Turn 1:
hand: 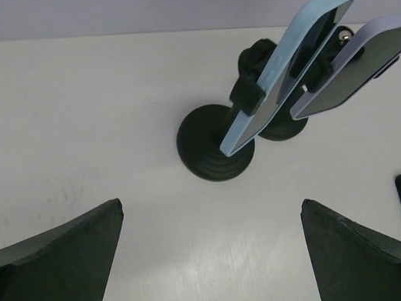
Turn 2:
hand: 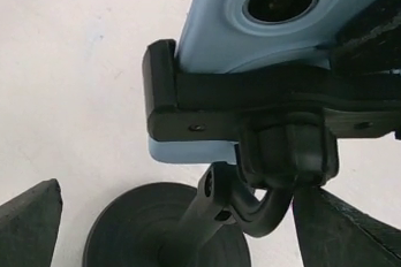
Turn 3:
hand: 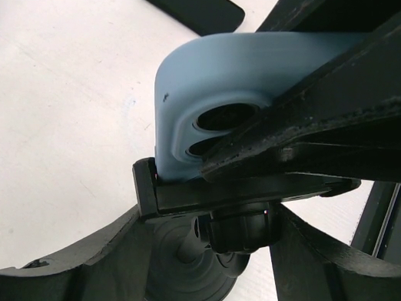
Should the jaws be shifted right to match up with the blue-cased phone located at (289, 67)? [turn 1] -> Yes.
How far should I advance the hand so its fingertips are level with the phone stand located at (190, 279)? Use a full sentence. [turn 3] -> The axial distance from the jaws to the phone stand located at (190, 279) is 2.1 centimetres.
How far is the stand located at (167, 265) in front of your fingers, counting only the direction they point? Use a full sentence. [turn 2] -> The along-axis distance from the fingertips to the stand located at (167, 265) works out to 4.2 centimetres.
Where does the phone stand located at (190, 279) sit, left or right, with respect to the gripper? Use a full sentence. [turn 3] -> To bring the tool in line with the phone stand located at (190, 279), nudge it left.
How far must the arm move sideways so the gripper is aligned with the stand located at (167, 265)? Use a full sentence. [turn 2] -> In the left-right direction, the stand located at (167, 265) is displaced from the claw by 0.7 centimetres to the left.
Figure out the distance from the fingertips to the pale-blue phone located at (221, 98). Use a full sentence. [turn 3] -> From the end effector fingertips to the pale-blue phone located at (221, 98) it is 8.9 centimetres.
